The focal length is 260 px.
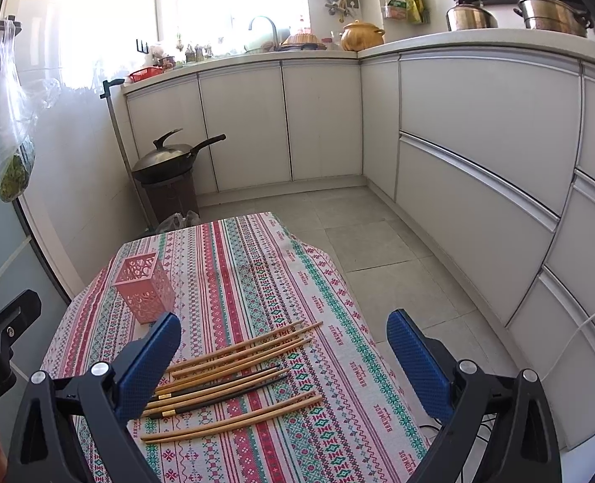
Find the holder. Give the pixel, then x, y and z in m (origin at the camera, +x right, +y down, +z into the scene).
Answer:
(145, 287), at (-0.233, 0.070, 0.341)

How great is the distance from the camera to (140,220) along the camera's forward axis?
111.6 cm

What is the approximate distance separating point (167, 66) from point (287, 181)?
1213 millimetres

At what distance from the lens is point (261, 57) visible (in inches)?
38.12

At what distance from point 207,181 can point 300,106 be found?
0.618 metres

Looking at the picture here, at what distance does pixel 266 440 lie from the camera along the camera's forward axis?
8.96 inches

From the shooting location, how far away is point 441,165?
69.8 cm

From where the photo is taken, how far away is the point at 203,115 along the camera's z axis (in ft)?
3.547

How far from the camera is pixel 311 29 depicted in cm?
130.7

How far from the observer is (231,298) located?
17.02 inches

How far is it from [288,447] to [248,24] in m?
1.730

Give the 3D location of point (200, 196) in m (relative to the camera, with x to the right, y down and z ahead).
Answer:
(-0.527, -0.245, 1.315)

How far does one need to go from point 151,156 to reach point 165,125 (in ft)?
0.876

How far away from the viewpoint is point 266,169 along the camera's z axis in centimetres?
129.9

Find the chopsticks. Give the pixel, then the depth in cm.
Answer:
(230,370), 30.7 cm

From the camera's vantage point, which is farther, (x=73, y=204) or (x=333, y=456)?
(x=73, y=204)

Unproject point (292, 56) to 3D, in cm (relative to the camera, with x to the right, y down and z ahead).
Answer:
(-1.3, -87.4, 98.7)

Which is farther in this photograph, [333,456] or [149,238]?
[149,238]

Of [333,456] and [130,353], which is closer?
[130,353]
